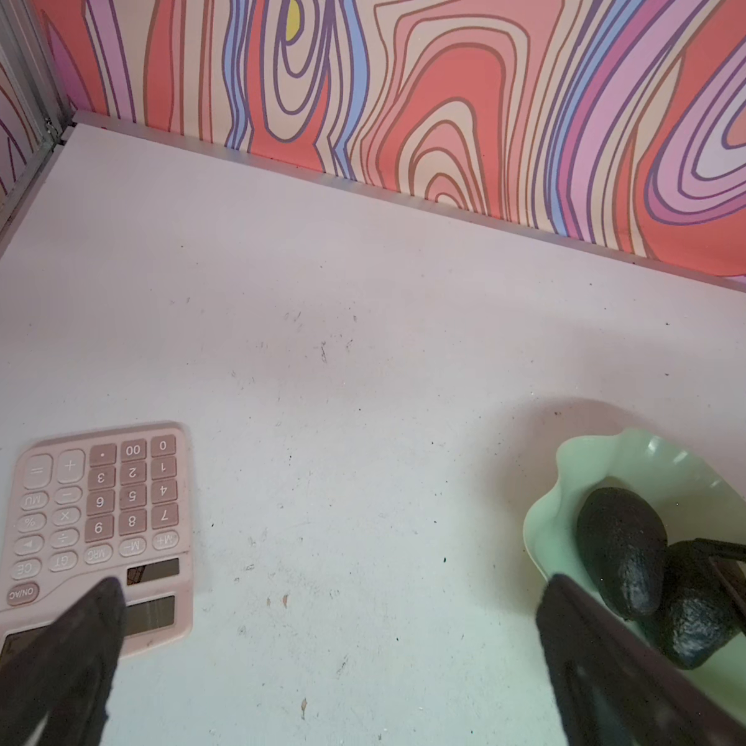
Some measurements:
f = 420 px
The pink calculator at <99, 519> lies ahead of the gripper tips, along the gripper axis, by 6.2 inches.
Relative to my fingers, the pale green fruit bowl at <700, 508> is on my right.
